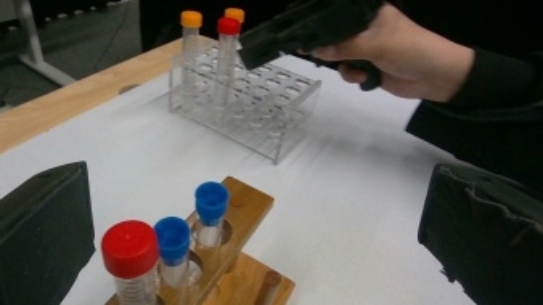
Distance of the blue cap at [209, 191] from the lens?
A: 4.2 in
B: 10.7 in
C: 6.7 in
D: 2.6 in
C
How wide does the red cap at [129, 239] measure?
A: 0.8 in
B: 1.3 in
A
For the log: distance between the red cap at [129, 239] and the blue cap at [209, 191]?
A: 4.1 in
B: 2.0 in
B
open gripper how much for the blue cap at [209, 191]?
0.6 in.
